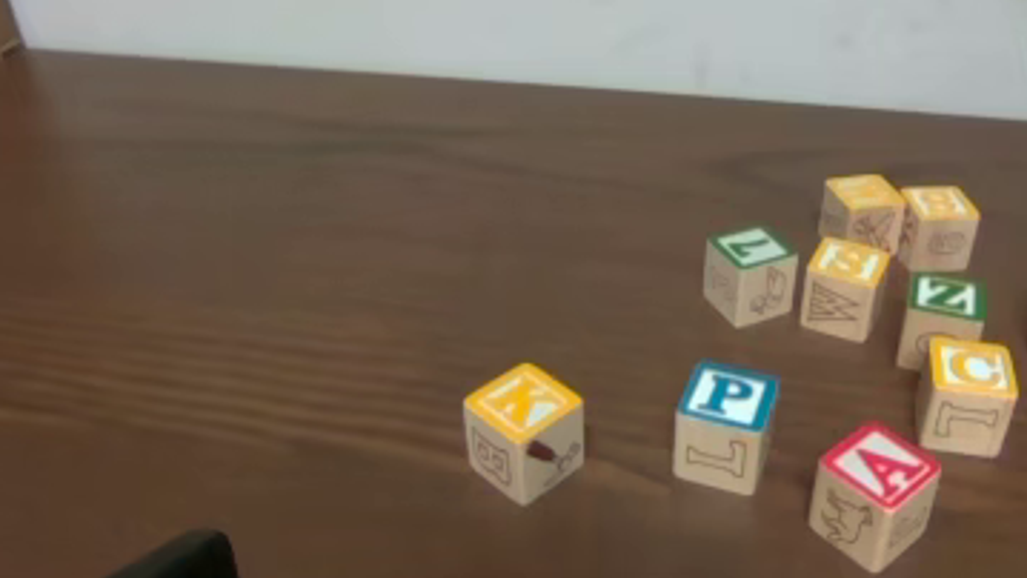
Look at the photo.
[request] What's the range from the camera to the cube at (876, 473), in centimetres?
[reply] Approx. 29.3 centimetres
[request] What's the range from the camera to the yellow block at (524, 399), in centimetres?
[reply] Approx. 31.7 centimetres
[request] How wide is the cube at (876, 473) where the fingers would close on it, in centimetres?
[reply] Approx. 3.7 centimetres
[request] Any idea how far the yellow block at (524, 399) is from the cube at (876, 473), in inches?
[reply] Approx. 4.7 inches
